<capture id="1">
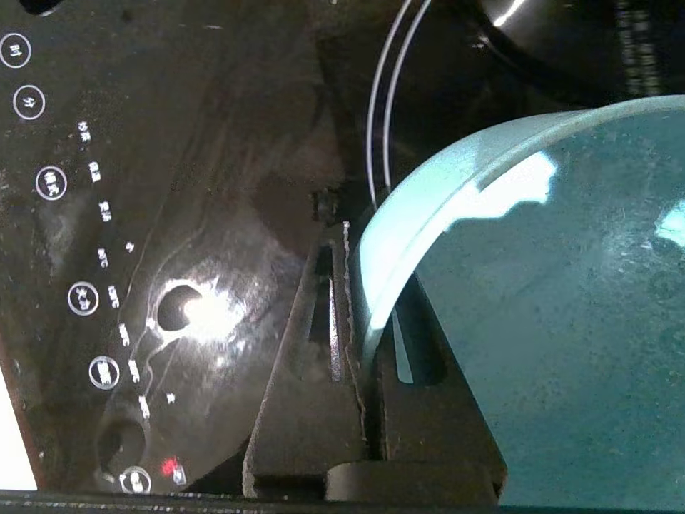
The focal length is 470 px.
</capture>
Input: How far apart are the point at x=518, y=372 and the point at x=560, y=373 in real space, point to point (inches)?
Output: approximately 0.6 in
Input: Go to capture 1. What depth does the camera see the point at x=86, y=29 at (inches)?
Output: approximately 7.2 in
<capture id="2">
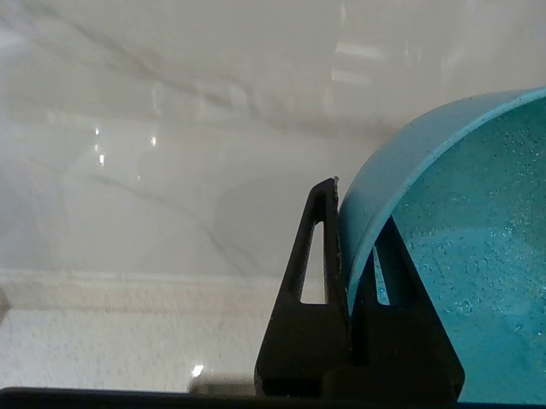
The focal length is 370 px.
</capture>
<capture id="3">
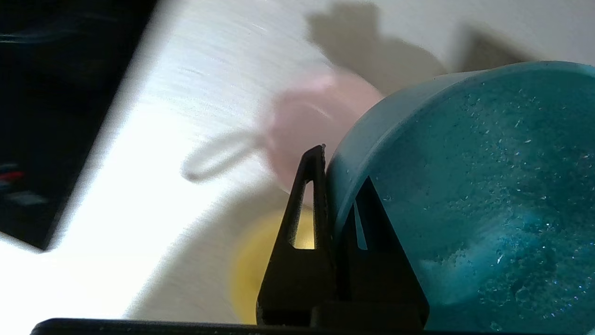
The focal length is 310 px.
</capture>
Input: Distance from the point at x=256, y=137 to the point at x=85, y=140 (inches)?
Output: approximately 6.8 in
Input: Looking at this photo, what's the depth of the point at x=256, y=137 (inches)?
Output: approximately 12.4 in
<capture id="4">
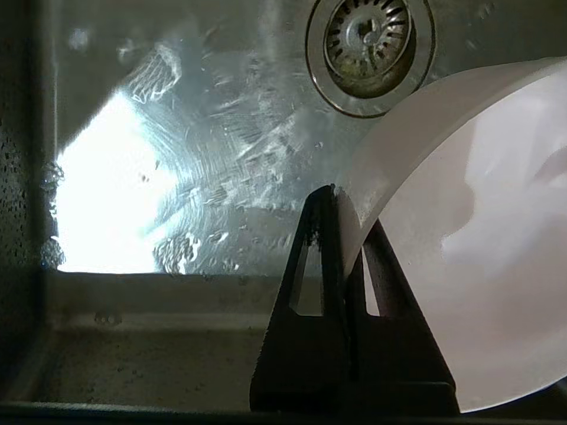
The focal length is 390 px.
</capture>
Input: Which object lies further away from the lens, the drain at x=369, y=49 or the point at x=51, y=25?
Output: the drain at x=369, y=49
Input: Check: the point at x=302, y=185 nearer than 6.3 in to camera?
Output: no
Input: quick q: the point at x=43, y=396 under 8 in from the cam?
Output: no
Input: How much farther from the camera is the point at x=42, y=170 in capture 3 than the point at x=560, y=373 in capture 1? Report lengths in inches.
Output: 4.9 in
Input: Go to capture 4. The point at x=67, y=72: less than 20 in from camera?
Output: yes
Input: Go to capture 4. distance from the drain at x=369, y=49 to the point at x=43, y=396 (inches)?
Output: approximately 14.7 in
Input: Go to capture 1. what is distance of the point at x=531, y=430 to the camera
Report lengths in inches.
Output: approximately 6.9 in
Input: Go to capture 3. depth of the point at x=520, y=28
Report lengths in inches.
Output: approximately 13.5 in
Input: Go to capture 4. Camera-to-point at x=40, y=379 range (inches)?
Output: approximately 11.4 in
